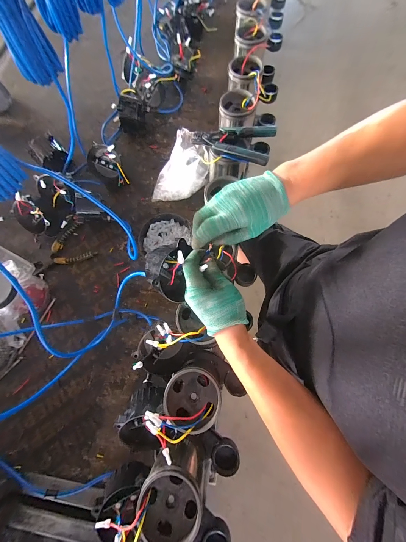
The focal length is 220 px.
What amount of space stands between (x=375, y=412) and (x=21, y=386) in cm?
68.6

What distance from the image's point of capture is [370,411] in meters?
0.19

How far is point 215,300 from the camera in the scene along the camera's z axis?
30.1cm

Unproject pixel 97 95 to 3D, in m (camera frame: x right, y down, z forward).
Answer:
(-0.395, -0.658, 0.808)

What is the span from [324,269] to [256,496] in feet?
4.83

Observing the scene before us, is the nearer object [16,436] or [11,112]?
[16,436]

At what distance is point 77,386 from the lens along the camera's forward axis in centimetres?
51.8

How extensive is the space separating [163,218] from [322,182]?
420 millimetres

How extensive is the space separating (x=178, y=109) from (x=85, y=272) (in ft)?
2.12

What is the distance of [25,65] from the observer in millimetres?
348

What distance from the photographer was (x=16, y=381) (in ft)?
1.70

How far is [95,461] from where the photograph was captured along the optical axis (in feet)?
1.51

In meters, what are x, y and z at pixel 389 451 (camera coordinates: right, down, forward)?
(0.150, 0.146, 0.174)

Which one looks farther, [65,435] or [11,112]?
[11,112]

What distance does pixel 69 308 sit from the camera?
57.6cm

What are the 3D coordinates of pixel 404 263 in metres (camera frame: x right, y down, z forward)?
(0.191, -0.007, 0.204)

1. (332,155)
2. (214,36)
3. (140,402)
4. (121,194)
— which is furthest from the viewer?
(214,36)

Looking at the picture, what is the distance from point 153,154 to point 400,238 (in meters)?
0.71

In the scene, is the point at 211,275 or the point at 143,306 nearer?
the point at 211,275

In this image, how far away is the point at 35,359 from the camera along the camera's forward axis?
1.748 ft

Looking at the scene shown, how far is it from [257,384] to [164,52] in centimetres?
116.2

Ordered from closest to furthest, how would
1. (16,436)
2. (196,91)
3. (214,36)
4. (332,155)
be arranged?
(332,155)
(16,436)
(196,91)
(214,36)

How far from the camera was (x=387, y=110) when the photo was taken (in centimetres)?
29.2
